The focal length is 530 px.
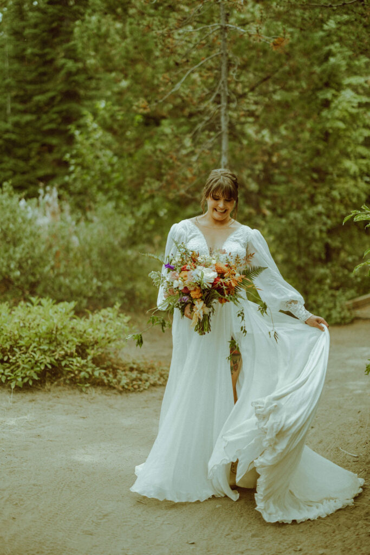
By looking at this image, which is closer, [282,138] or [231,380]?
[231,380]

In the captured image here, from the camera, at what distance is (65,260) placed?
350 inches

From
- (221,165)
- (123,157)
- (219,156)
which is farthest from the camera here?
(123,157)

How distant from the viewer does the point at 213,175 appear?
372cm

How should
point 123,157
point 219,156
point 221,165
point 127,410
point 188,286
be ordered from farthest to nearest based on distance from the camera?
point 123,157, point 219,156, point 221,165, point 127,410, point 188,286

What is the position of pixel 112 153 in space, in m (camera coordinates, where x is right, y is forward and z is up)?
(-1.51, 11.03, 2.59)

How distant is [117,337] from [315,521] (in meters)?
3.85

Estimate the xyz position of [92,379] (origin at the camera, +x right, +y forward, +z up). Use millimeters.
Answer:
(-1083, 6195, -1194)

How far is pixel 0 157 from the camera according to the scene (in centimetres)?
1166

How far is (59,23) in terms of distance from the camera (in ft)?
34.1

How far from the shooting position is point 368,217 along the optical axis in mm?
3674

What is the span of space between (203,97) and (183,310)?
620cm

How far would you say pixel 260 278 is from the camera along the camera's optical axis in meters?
3.75

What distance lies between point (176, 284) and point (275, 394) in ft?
2.94

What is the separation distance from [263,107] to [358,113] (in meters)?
1.90

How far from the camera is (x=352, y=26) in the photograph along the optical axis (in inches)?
262

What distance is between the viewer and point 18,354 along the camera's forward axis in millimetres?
5859

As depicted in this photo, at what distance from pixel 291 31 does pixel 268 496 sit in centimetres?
785

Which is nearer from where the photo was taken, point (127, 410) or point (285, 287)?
point (285, 287)

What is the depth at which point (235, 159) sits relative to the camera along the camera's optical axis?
9.77 m

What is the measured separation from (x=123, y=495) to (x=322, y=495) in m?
1.32

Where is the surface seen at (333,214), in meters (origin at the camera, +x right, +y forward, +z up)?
(2.92, 10.41, 1.23)

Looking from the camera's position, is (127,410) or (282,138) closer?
(127,410)
